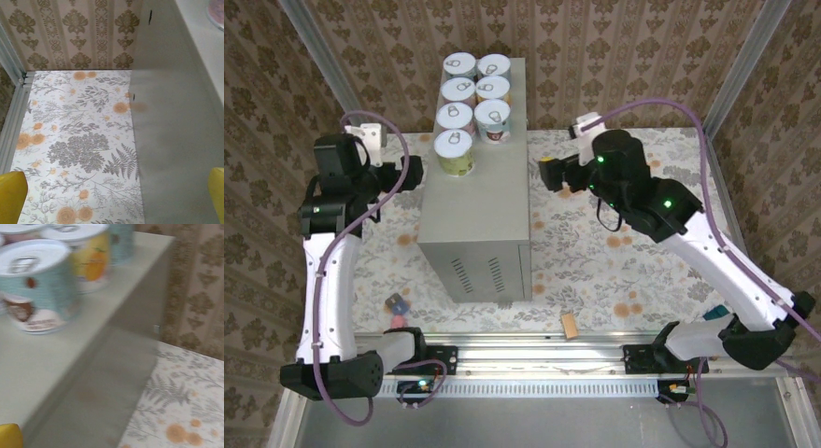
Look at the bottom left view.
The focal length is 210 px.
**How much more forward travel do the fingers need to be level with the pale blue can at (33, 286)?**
110 mm from the fingertips.

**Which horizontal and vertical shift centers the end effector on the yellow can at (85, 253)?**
40 mm to the left and 74 mm up in the gripper frame.

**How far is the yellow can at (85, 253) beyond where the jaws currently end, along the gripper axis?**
The yellow can at (85, 253) is 176 mm ahead.

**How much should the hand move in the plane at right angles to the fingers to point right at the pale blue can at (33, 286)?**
Approximately 75 mm to the left and 49 mm up.

